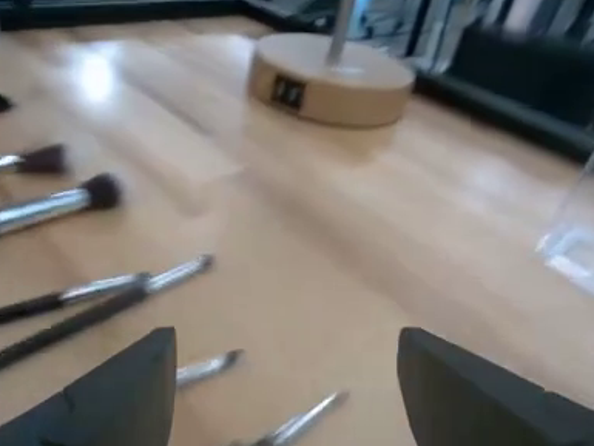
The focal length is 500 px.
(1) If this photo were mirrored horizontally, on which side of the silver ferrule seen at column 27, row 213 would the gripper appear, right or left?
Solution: left
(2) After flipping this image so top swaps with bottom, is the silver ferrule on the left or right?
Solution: left
